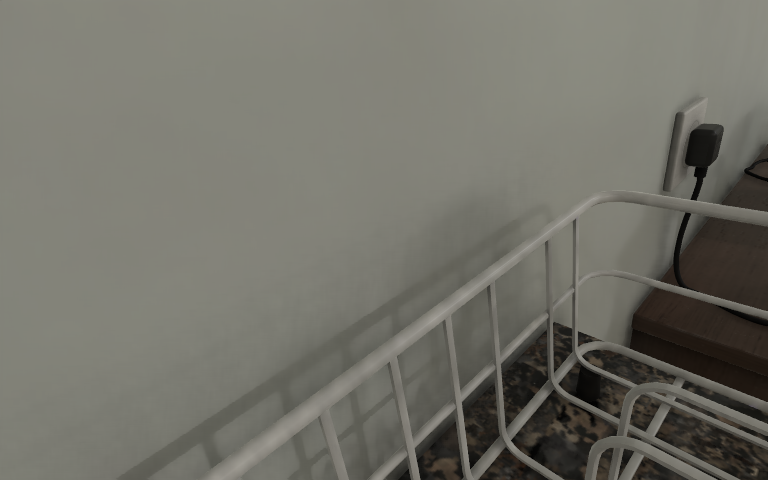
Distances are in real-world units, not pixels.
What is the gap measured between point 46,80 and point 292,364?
116 mm

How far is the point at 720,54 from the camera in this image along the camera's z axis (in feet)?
1.627

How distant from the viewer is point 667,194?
1.598ft

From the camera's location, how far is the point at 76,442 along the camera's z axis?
0.119m

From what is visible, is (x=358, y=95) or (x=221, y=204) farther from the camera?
(x=358, y=95)

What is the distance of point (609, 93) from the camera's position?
0.308 meters

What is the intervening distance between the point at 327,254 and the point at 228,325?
0.043 m

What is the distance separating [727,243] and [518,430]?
0.576 m

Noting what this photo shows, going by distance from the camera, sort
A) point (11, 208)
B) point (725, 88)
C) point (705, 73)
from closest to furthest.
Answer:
point (11, 208) < point (705, 73) < point (725, 88)

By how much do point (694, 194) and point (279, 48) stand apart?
0.512 meters

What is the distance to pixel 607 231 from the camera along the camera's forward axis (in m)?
0.378

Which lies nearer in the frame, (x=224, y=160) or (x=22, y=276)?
(x=22, y=276)

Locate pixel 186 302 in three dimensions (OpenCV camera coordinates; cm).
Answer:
(-6.0, 1.9, 13.1)

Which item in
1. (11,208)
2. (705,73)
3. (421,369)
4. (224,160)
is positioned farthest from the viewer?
(705,73)

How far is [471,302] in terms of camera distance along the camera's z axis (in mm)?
247

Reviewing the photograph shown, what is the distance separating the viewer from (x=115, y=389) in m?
0.123

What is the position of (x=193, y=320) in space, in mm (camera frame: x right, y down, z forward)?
(-59, 25, 134)

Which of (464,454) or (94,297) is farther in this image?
(464,454)

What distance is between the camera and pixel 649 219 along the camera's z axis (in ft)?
1.514

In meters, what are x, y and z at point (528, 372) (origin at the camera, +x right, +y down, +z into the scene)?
(0.099, 0.090, 0.294)

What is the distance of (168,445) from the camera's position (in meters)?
0.138

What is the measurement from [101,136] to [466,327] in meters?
0.201
